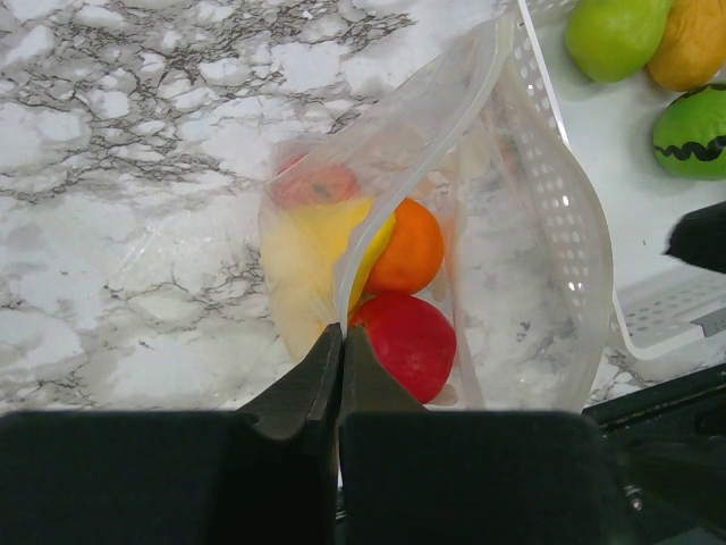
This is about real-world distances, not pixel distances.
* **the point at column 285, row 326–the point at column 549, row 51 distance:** 34 centimetres
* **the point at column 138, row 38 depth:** 35 centimetres
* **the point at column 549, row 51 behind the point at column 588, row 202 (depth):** 8 centimetres
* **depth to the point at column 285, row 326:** 37 centimetres
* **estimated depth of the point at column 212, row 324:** 37 centimetres
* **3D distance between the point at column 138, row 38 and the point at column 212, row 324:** 24 centimetres
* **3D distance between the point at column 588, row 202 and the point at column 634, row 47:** 14 centimetres
